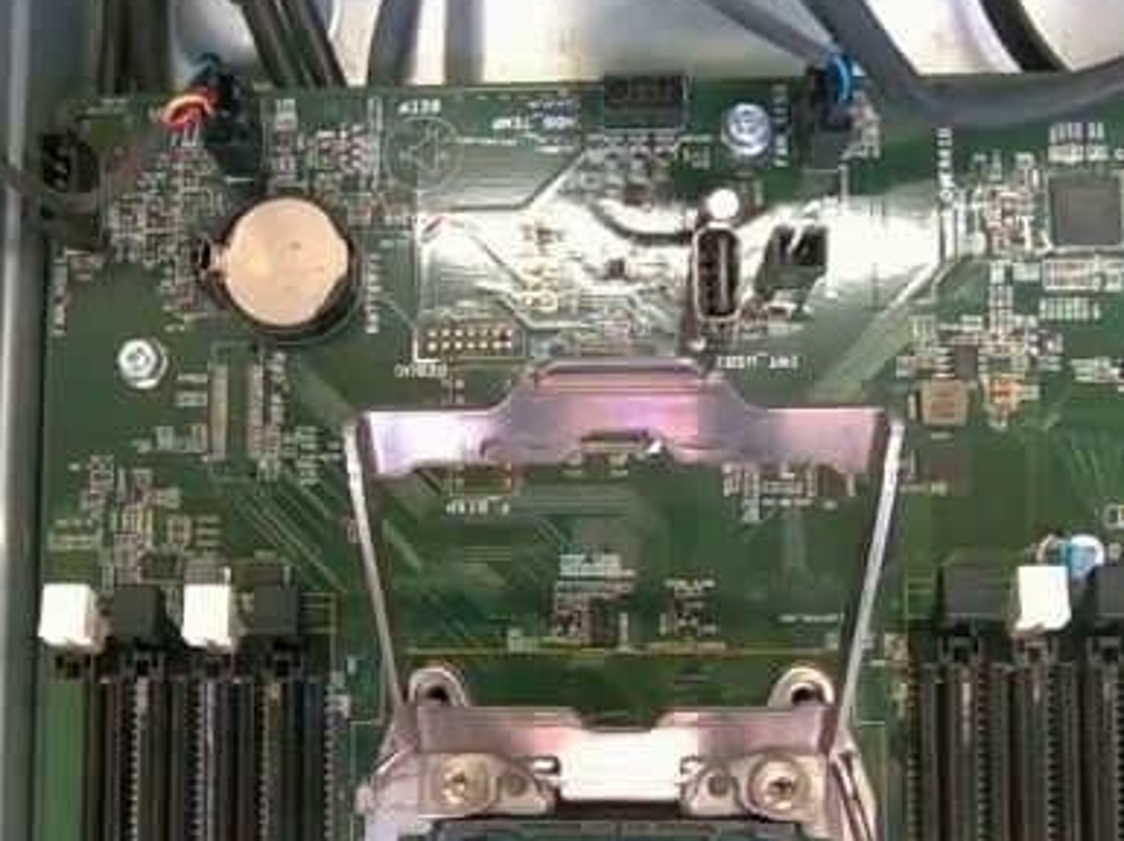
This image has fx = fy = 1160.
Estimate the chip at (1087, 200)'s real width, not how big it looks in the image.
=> 0.4 inches.
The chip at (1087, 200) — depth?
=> 6.9 inches.
